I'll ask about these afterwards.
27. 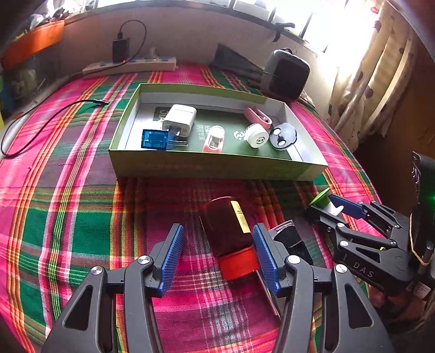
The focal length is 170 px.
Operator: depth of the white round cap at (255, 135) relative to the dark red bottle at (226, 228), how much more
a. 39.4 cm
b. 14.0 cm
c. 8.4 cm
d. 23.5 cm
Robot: c
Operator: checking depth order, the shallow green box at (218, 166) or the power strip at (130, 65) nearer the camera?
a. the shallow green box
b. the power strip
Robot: a
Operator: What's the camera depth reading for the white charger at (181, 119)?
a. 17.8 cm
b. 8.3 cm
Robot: a
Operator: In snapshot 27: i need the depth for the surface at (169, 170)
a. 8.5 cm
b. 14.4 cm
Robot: b
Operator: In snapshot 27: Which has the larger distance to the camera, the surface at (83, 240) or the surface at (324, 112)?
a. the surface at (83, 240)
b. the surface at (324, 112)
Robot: b
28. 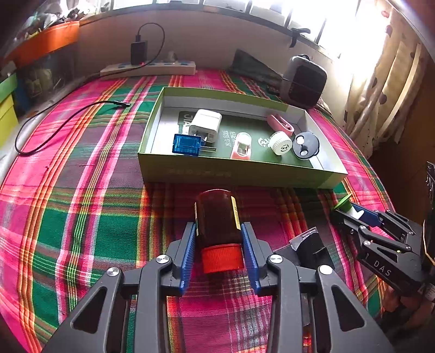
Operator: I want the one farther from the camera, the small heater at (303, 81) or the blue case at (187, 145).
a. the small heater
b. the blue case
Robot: a
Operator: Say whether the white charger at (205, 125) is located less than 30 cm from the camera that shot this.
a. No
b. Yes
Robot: b
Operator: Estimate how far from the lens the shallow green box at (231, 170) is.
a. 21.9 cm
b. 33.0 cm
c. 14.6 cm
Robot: c
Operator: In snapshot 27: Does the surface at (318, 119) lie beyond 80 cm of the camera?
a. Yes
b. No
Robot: b
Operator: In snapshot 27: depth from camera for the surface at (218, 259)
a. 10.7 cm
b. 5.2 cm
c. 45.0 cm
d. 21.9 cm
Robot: a
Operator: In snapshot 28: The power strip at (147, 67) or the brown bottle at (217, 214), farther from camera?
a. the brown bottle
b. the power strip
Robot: b
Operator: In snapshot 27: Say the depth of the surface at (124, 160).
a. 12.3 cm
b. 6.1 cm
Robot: a
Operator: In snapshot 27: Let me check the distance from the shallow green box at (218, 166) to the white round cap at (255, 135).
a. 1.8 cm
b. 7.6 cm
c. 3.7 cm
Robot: b
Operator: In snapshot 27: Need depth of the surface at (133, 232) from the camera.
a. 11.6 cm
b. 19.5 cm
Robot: a
